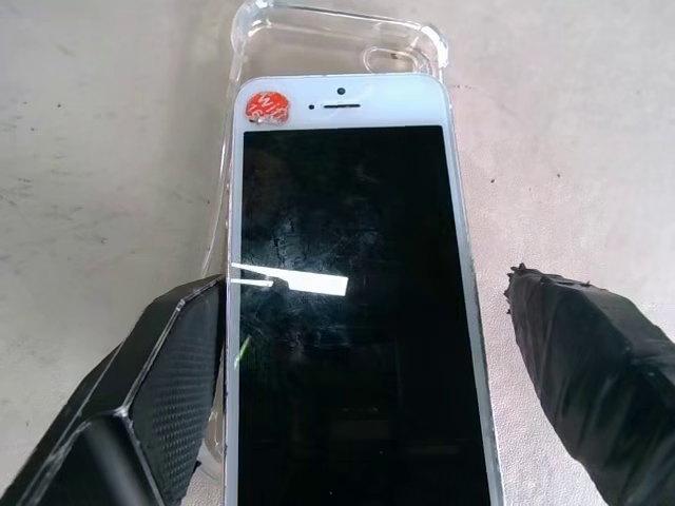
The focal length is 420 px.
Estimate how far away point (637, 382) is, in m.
0.059
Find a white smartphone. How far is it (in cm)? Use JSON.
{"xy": [357, 403], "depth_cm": 8.6}
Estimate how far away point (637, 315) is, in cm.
6.7
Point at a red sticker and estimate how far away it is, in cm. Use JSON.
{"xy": [268, 105], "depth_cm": 10.6}
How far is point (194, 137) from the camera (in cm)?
11.1
